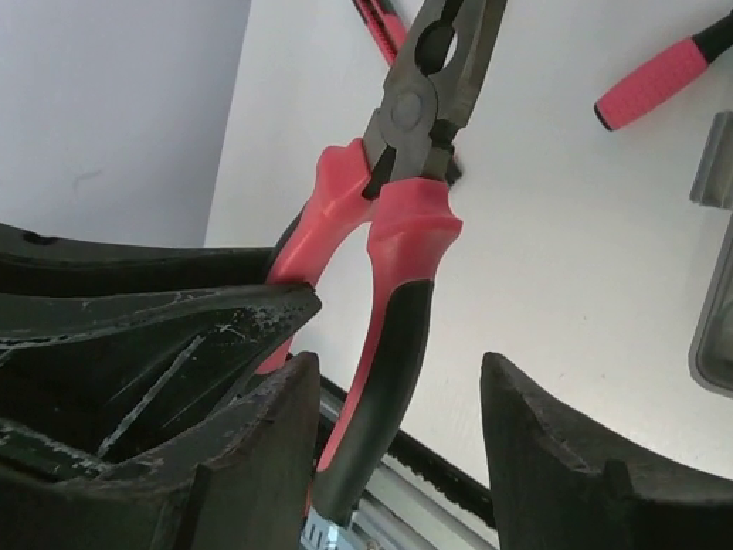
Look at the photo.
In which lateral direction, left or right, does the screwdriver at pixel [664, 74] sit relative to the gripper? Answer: Should be right.
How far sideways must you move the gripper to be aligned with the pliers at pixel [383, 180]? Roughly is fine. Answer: Something like 4 mm left.
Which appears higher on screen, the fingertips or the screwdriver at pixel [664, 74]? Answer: In the image, the screwdriver at pixel [664, 74] appears higher than the fingertips.
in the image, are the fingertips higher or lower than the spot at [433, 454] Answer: The fingertips are higher in the image.
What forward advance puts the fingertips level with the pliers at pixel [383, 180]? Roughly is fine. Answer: Roughly 42 mm.
